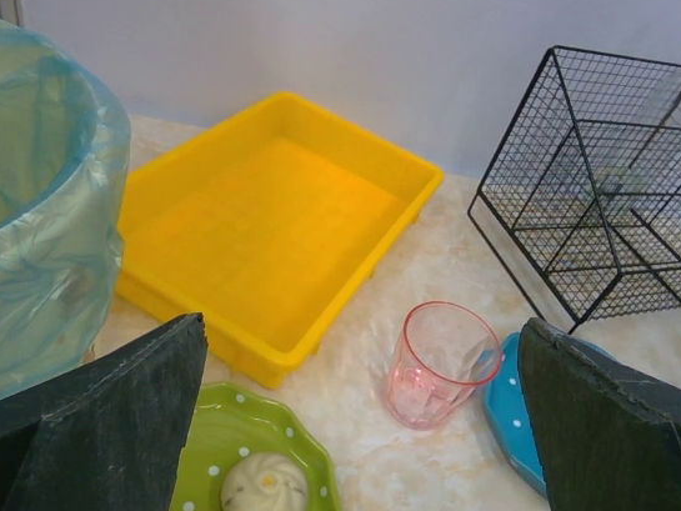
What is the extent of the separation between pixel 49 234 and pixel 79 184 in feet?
0.086

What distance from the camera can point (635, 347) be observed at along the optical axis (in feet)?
2.017

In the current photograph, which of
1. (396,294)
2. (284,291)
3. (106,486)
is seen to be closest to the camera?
(106,486)

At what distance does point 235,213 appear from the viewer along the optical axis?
2.002 feet

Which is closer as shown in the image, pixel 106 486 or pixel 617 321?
pixel 106 486

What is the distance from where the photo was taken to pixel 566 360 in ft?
0.369

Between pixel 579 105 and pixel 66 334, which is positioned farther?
pixel 579 105

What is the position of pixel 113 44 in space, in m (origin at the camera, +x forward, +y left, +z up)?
(0.668, 0.279, 0.259)

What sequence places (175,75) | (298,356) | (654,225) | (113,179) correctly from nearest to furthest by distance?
(113,179) → (298,356) → (175,75) → (654,225)

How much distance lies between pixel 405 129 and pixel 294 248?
28.7 centimetres

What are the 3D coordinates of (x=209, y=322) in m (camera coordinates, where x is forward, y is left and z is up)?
(0.422, 0.102, -0.053)

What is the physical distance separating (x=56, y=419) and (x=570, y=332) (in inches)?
23.23

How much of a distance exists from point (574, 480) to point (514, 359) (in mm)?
452

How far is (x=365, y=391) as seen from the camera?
484mm

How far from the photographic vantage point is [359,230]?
0.641 meters

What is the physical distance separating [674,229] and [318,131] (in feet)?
1.927

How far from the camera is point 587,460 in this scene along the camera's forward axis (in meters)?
0.101

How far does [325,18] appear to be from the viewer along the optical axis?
0.664m

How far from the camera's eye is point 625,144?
0.640m

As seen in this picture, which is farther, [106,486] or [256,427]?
[256,427]

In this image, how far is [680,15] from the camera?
68.2 cm

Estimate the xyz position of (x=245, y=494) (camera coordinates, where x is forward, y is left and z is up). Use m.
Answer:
(0.355, 0.063, -0.157)

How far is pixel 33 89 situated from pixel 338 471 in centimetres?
33.6
